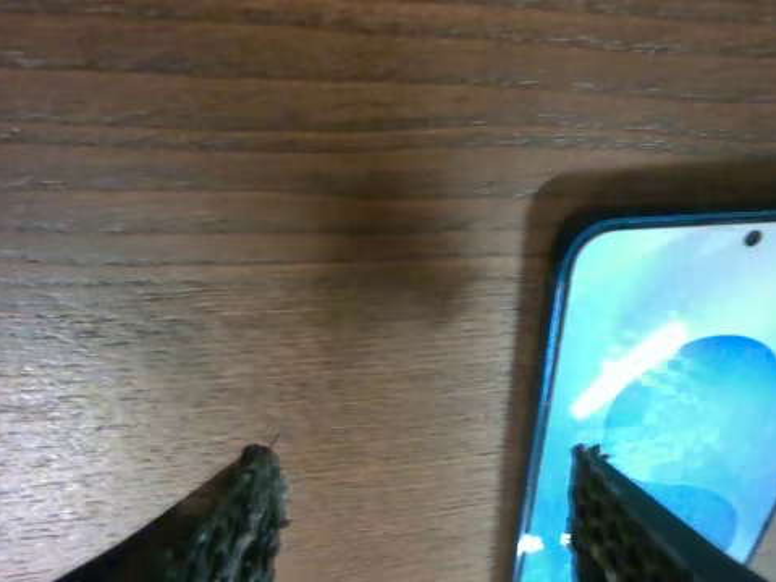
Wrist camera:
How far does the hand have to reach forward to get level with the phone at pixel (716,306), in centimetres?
Depth-wise, along the approach, the phone at pixel (716,306) lies in front of the fingers by 2.6 cm.
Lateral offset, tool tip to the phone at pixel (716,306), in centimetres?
The sideways correction needed to align the end effector with the phone at pixel (716,306) is 6.0 cm to the right.
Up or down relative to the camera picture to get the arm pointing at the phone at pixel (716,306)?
To face the phone at pixel (716,306) head-on, the arm should shift in its camera frame up.
